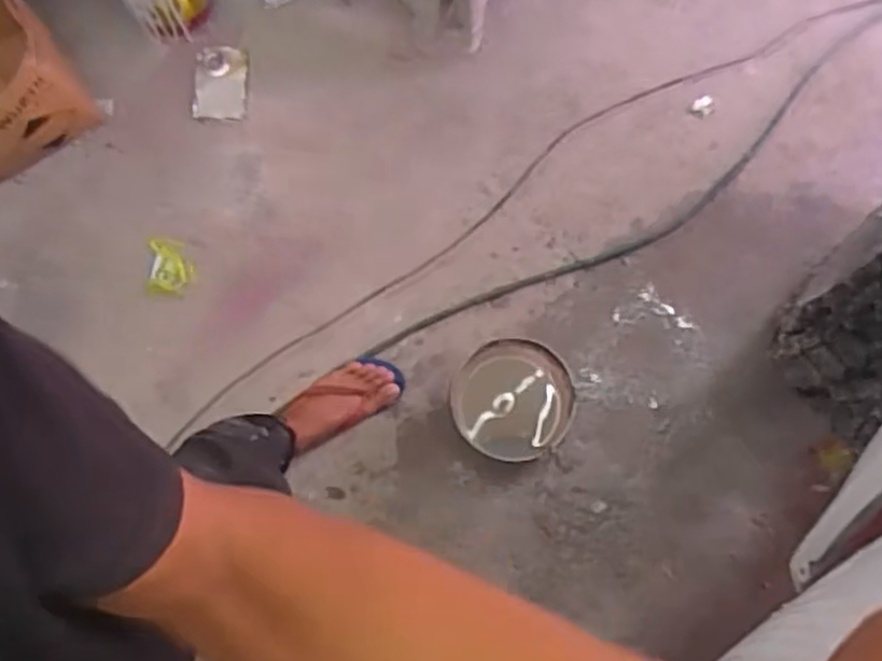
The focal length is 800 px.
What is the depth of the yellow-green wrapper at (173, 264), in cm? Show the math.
Opposite edges: (170, 242), (170, 296)
Physical span ≈ 10.6 cm
Apparent span = 296 - 242 = 54 px
Depth = focal length × physical span / apparent span = 800 × 10.6 / 54 = 157.0 cm
